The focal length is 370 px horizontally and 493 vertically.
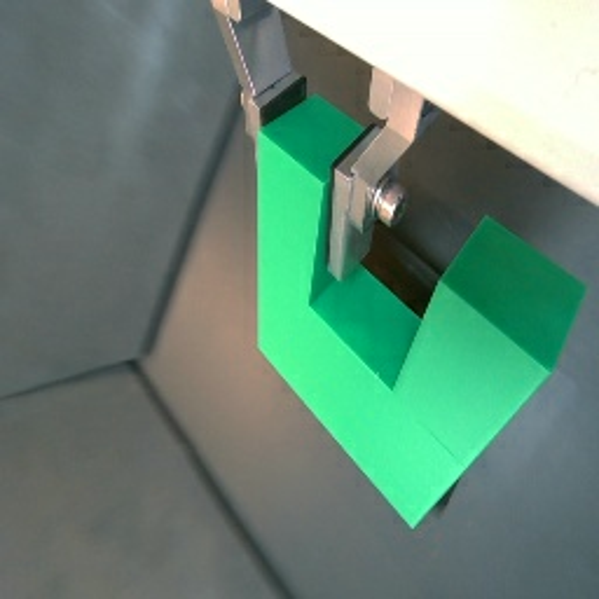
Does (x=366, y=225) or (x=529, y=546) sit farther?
(x=529, y=546)

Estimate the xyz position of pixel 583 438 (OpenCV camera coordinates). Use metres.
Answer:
(0.167, 0.060, 0.208)

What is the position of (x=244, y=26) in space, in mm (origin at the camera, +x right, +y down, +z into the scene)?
(-16, -66, 116)

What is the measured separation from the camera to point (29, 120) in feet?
0.964

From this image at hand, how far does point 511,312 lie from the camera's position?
0.095 m

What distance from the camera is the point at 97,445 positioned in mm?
351

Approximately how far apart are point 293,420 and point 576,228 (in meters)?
0.214

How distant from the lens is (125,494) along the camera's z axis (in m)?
0.332

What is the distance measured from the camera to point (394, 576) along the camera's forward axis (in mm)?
263

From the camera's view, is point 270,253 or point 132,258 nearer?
point 270,253

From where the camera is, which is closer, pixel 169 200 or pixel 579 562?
pixel 579 562

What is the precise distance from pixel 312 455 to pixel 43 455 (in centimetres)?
26.0

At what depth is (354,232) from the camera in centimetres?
12.9

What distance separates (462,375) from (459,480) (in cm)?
16.3

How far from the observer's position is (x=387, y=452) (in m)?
0.154

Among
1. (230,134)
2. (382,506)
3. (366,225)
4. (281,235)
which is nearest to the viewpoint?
(366,225)

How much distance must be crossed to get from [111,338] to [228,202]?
0.160 metres

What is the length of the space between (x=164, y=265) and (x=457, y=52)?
32.2 cm

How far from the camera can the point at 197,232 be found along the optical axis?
0.346 meters

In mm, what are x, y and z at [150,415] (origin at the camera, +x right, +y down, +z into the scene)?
(-143, 88, 367)

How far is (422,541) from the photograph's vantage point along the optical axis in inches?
9.94

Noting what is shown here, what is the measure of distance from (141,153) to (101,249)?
7.8cm

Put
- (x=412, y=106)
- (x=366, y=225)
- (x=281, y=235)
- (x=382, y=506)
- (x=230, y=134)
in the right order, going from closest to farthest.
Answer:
(x=412, y=106), (x=366, y=225), (x=281, y=235), (x=382, y=506), (x=230, y=134)
